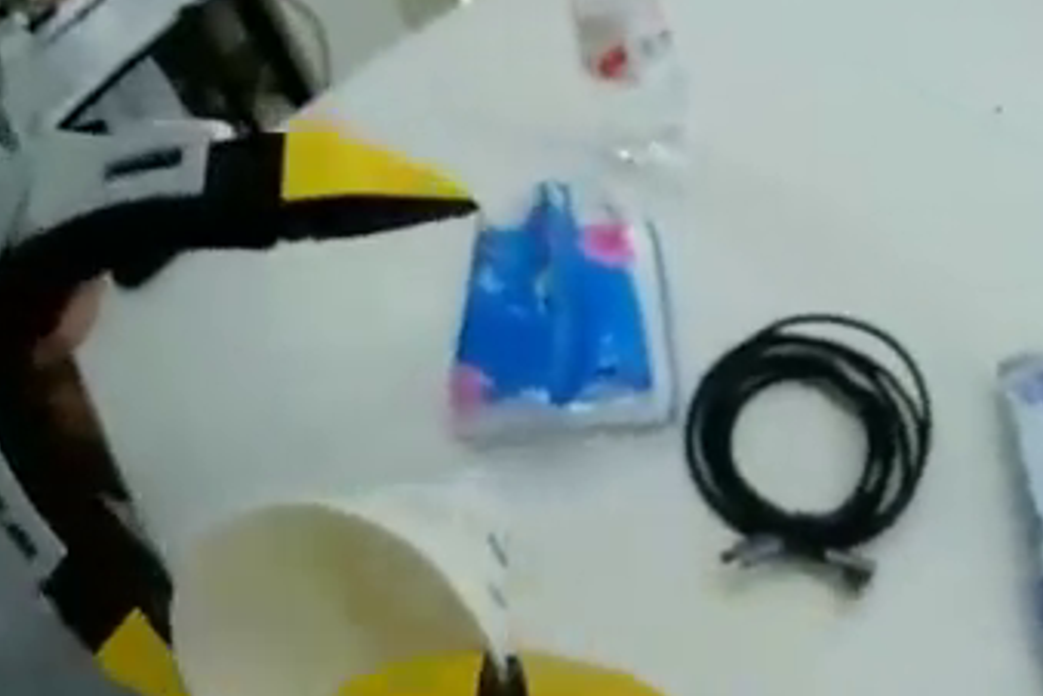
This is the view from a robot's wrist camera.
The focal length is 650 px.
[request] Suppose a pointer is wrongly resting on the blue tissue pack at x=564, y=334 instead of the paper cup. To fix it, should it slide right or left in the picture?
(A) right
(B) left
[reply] B
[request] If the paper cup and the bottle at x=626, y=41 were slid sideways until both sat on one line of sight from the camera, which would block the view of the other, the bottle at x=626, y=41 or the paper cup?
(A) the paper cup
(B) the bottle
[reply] A
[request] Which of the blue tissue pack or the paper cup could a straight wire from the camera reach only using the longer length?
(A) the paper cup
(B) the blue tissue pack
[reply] B
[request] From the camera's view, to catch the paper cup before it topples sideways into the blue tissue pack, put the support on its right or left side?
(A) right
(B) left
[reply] A
